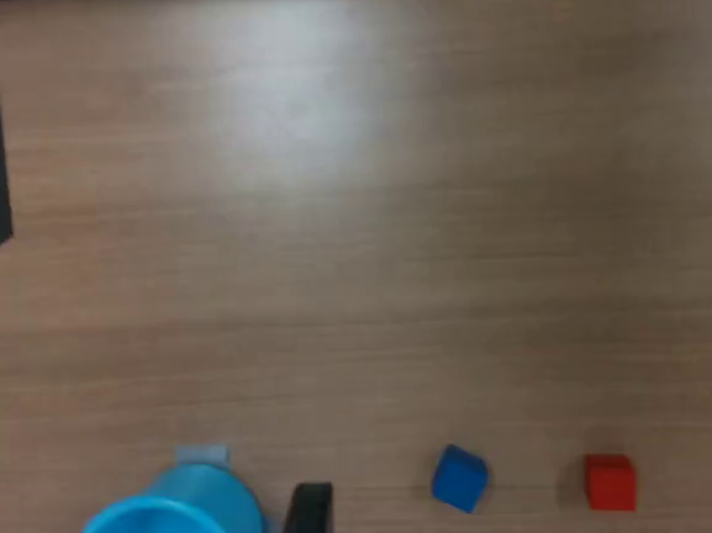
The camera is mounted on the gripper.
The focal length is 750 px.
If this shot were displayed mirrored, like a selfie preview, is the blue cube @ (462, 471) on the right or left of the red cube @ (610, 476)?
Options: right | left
right
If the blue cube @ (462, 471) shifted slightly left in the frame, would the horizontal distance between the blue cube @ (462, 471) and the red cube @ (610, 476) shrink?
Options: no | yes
no
